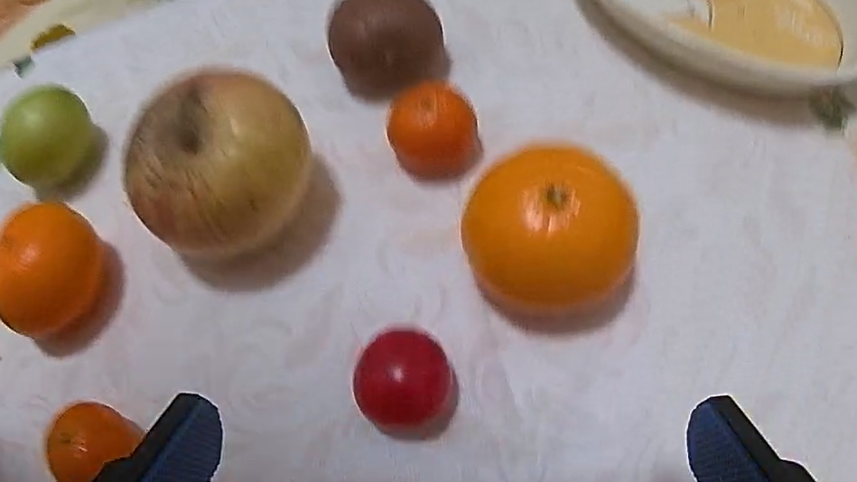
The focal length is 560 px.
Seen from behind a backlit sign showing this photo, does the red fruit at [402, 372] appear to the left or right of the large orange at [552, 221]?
right
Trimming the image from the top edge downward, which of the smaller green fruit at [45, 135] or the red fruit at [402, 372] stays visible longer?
the red fruit
